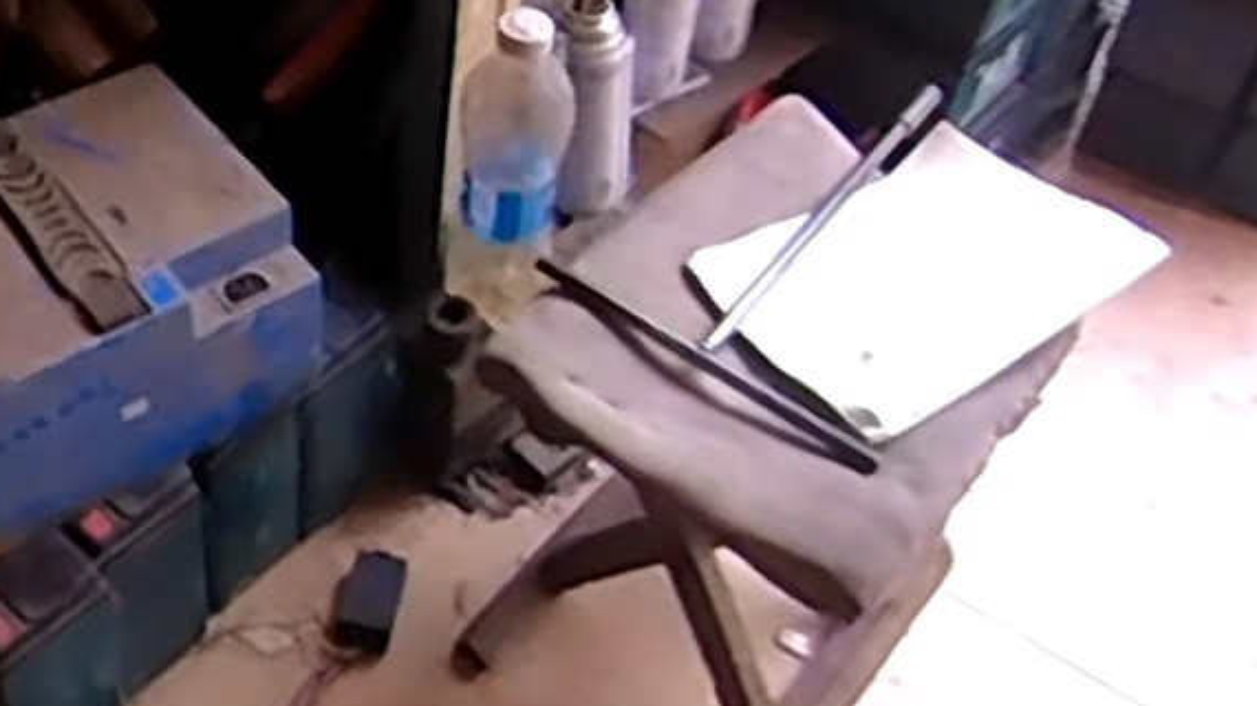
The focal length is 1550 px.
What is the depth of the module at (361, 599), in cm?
97.9
